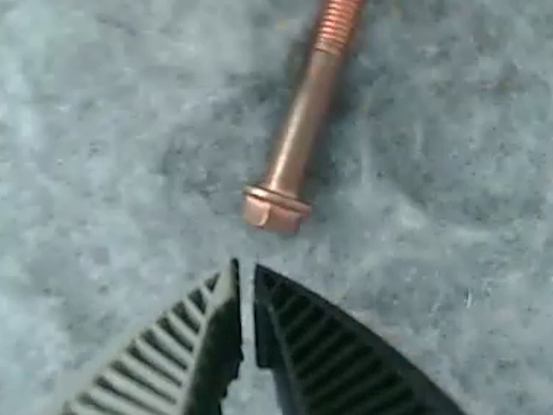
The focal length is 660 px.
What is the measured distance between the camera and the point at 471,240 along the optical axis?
15.6cm

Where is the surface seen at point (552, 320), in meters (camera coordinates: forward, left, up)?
(0.158, -0.067, -0.028)

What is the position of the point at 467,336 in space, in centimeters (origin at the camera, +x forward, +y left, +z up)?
(15.9, -4.7, -3.2)

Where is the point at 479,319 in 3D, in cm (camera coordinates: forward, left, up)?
(15.8, -4.9, -2.7)

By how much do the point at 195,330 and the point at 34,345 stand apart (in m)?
0.07

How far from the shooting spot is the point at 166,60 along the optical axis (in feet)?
0.50

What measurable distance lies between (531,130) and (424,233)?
0.03m

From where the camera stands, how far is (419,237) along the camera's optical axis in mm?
156

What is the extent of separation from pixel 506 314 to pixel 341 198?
5.0 centimetres

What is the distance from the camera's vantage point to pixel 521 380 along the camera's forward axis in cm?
16.0

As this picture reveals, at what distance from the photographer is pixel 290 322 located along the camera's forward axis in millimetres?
114

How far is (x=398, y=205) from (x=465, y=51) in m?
0.04

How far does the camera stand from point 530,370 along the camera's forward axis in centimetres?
16.0

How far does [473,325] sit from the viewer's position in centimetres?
15.9

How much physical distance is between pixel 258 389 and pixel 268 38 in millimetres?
84

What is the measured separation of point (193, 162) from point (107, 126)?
2.1 cm

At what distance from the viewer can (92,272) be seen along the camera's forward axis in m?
0.16

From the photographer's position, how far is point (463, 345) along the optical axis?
15.9 centimetres
